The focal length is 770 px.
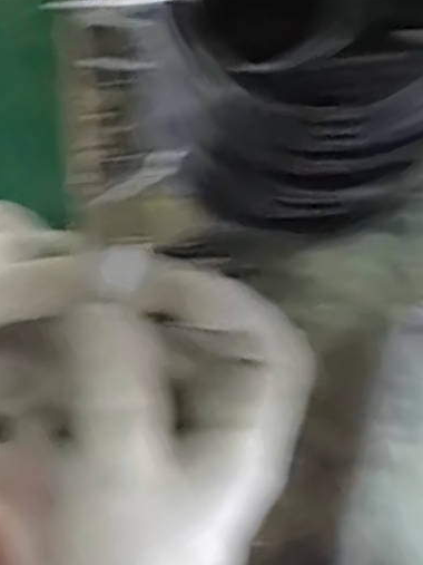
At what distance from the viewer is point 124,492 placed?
265 millimetres

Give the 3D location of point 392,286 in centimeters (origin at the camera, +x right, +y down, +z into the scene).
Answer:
(13.7, 0.2, 60.0)

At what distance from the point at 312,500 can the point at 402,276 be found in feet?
0.59

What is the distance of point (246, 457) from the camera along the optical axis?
0.914 feet

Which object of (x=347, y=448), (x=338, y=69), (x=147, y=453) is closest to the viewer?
(x=147, y=453)

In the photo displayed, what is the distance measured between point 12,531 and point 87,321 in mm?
209

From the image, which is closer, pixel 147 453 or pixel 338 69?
pixel 147 453

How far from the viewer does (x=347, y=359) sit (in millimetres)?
590

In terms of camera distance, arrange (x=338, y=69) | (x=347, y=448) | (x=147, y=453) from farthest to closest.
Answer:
(x=347, y=448) > (x=338, y=69) > (x=147, y=453)

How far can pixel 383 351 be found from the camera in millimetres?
584

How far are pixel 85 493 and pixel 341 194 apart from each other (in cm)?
34.6

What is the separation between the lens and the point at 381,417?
22.55 inches

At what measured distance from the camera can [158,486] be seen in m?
0.27

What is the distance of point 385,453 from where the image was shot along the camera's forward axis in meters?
0.56

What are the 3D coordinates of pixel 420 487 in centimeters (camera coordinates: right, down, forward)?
(14.4, 14.1, 56.0)

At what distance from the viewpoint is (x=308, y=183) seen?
54.5cm

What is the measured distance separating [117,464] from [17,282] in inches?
2.91

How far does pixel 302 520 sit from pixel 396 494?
2.77 inches

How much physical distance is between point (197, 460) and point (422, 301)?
1.183 ft

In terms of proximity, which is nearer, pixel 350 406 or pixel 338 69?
pixel 338 69

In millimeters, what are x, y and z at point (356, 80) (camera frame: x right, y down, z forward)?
(91, -127, 485)

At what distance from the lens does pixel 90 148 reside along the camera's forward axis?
0.64 meters

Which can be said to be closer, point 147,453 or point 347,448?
point 147,453
